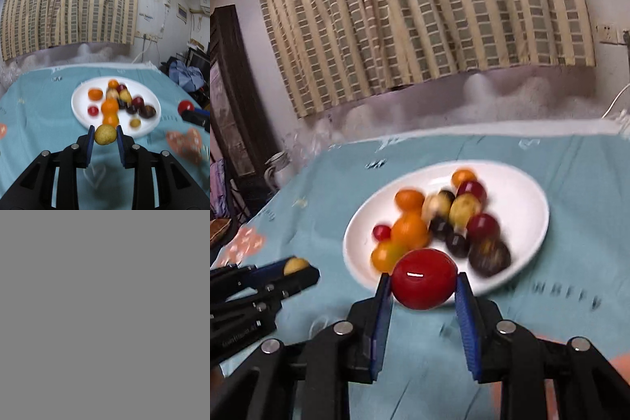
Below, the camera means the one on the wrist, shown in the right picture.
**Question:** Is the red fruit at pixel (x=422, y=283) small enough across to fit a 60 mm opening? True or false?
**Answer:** True

